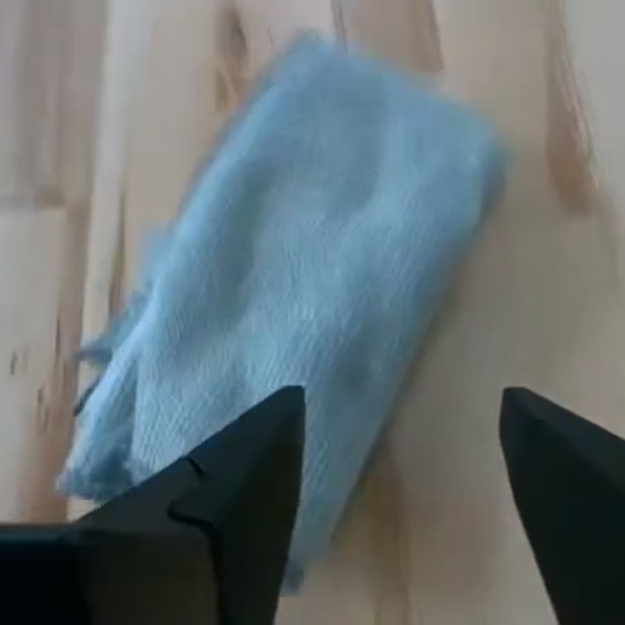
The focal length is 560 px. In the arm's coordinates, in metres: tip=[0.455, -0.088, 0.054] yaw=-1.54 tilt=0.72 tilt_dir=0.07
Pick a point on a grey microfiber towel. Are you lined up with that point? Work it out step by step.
Grey microfiber towel: pixel (309, 250)
Where the gripper would land if lowered vertically: (404, 457)
Offset right in the picture: about -0.028 m
Offset up in the picture: about 0.062 m
Picture right, in the arm's axes = (cos(yaw), sin(yaw)) = (cos(-1.54), sin(-1.54)) = (0.031, -1.000)
Picture up, in the arm's axes = (-sin(yaw), cos(yaw)) = (1.000, 0.031)
Move = offset right * picture right + offset up * picture up = -0.028 * (0.031, -1.000) + 0.062 * (1.000, 0.031) = (0.061, 0.030) m
New position = tip + move = (0.455, -0.088) + (0.061, 0.030) = (0.516, -0.058) m
Distance to move = sqrt(0.061^2 + 0.030^2) = 0.068 m
Lined up (within 0.02 m)? 0.068 >= 0.02, so no
